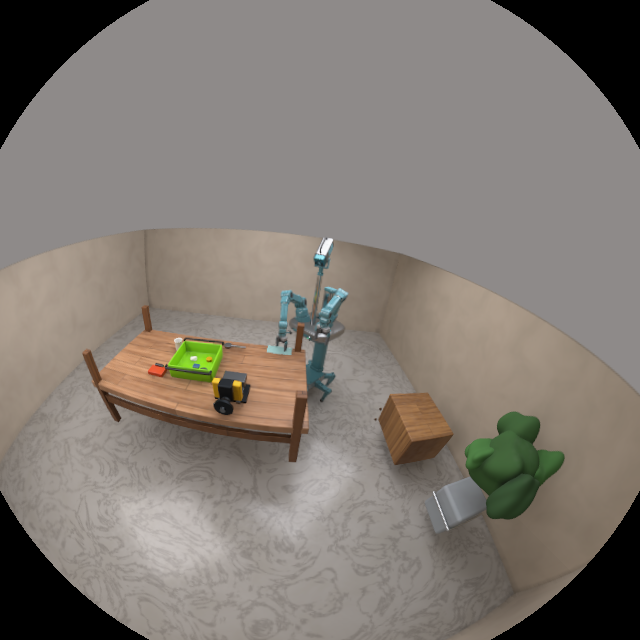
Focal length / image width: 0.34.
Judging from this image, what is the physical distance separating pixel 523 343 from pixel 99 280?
535.6cm

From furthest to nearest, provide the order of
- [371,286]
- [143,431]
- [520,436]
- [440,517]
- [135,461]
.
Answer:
[371,286] → [143,431] → [135,461] → [440,517] → [520,436]

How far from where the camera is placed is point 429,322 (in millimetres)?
2760

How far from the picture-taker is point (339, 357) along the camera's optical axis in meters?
3.43

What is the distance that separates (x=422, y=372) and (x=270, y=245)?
318.4cm

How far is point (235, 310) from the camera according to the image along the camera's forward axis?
4.05 m

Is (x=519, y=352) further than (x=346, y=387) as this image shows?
No

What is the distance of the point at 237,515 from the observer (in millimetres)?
1094

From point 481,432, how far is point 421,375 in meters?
1.31

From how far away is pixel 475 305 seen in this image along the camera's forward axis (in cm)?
191.0

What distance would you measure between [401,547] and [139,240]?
5.72 meters

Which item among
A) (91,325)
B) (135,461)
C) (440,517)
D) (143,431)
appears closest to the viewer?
(440,517)

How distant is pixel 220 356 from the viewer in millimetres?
1576

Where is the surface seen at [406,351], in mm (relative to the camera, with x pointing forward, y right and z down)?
(3294, 1387, 505)

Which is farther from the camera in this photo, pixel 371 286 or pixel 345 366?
pixel 371 286

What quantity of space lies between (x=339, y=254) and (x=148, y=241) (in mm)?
3860

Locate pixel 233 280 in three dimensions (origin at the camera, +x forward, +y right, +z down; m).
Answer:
(3.802, -1.607, -0.734)

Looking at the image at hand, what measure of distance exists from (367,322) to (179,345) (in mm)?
3549

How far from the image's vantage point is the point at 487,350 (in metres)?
1.68

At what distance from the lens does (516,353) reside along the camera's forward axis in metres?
1.32

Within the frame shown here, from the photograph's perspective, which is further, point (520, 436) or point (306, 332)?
point (306, 332)

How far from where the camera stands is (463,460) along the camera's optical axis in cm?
161.5

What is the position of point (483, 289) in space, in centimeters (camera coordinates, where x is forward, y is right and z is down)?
(179.8, 168.3, -31.4)
